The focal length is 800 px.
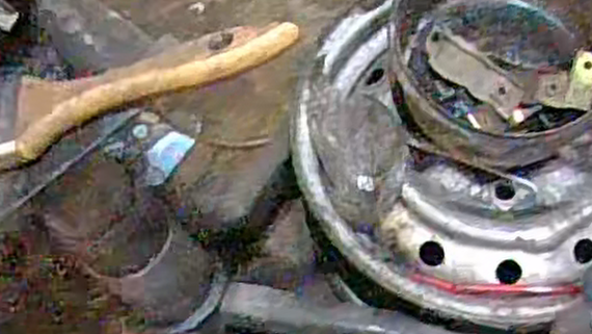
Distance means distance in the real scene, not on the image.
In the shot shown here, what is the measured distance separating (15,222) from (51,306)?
0.312ft

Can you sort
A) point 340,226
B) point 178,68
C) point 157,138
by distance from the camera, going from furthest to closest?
1. point 157,138
2. point 340,226
3. point 178,68

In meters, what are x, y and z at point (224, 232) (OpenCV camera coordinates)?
(-0.061, 0.057, 0.709)

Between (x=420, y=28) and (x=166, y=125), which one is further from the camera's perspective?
(x=166, y=125)

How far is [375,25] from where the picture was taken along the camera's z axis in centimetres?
74.1

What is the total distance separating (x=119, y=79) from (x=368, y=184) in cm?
32.8

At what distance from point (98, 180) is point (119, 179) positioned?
2.2 cm

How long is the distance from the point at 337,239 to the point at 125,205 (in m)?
0.267

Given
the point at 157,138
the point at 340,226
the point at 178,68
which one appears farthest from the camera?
the point at 157,138

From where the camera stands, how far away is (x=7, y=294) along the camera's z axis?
0.776 metres

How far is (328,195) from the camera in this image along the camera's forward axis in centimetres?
66.3

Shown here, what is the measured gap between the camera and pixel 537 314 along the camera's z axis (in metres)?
0.586

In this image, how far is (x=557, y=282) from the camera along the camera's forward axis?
0.627 meters

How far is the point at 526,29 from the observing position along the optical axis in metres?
0.674

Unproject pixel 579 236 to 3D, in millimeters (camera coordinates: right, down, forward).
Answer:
(233, 57, 637)

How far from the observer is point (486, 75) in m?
0.661

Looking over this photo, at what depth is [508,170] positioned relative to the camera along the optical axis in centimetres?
66.2

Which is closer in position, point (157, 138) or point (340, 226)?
point (340, 226)

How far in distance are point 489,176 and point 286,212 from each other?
179mm

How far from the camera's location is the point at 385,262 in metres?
0.649

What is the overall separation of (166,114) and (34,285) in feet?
0.736

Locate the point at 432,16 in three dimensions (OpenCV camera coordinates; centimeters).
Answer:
(11.9, -13.0, 69.6)

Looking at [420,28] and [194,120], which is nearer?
[420,28]
